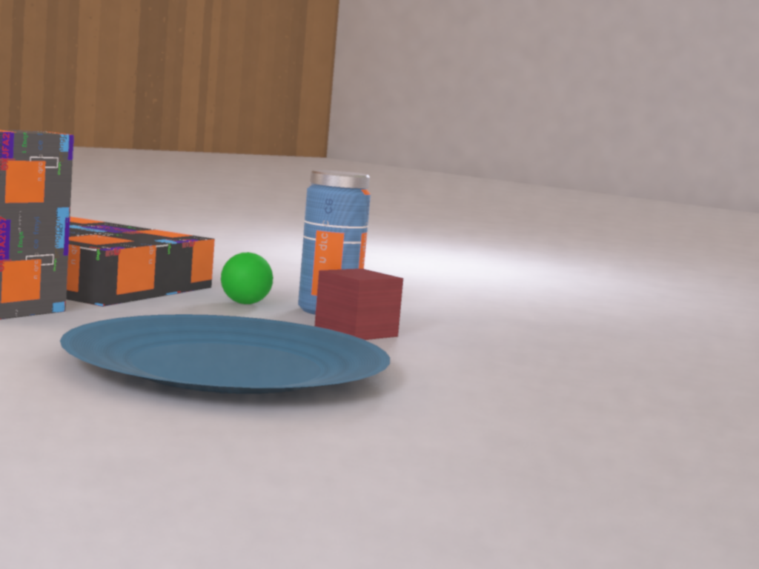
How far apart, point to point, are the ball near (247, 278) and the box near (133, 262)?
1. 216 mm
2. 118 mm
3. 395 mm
2
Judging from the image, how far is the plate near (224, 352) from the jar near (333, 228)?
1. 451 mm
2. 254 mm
2
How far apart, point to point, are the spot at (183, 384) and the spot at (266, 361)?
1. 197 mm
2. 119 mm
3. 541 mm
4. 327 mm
2
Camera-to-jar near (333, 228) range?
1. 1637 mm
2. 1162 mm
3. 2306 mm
2
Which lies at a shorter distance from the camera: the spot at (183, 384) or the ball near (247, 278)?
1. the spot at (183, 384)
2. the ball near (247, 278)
1
